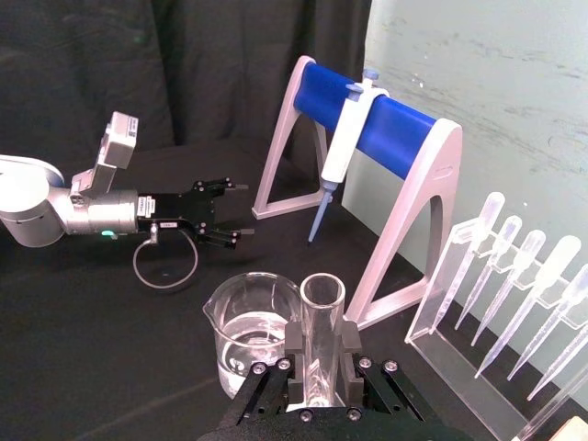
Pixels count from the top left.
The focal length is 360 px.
(1) farther from camera: the point at 232,86 than the point at 530,197? Yes or no?
Solution: Yes.
(2) how far the point at 232,86 from the point at 530,197
Report lengths in cm. Leave out the unit.
Solution: 68.1
(3) How far away from the viewer does the point at 180,309 sit? Report lengths in cm. Leave out the unit.
Solution: 48.5
(4) In terms of depth, which comes first from the camera: the point at 54,401 or the point at 571,189?
Solution: point at 54,401
